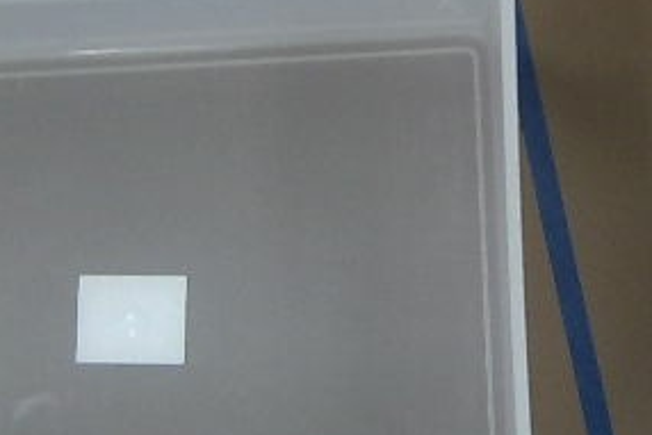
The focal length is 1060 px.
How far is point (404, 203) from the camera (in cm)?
42.7
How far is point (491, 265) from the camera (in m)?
0.421
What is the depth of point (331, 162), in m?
0.431
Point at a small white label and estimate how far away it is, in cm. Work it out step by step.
Pixel: (128, 315)
Opposite edges: (78, 319), (185, 319)
Apparent size = 185 - 78 = 107 px
True size: about 4.4 cm
Distance = focal length * true size / apparent size = 1060 * 4.4 / 107 = 43.6 cm
